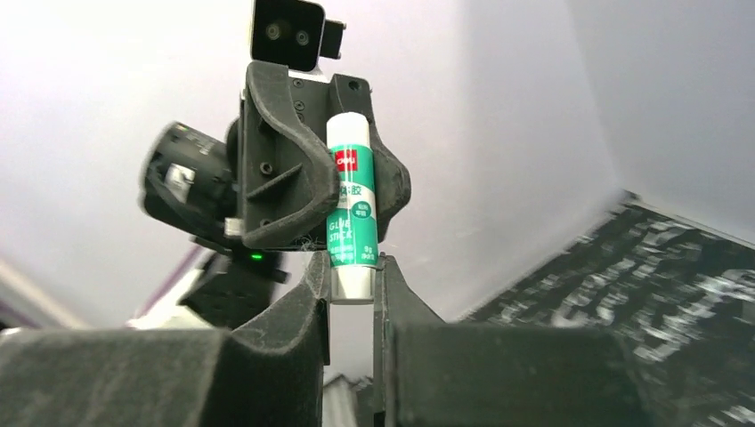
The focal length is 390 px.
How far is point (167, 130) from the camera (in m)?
0.269
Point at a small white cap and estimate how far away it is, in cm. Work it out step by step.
Pixel: (353, 277)
Endpoints: (352, 304), (353, 265)
Size in the image = √((353 − 352)² + (304 − 265)²) = 39 px
True size ≈ 1.3 cm
Depth = focal length × true size ÷ size in the image = 390 × 1.3 ÷ 39 = 13.0 cm
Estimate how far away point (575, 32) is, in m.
0.690
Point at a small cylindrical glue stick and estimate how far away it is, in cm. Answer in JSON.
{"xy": [353, 220], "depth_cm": 14.1}
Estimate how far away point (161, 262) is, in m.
0.660
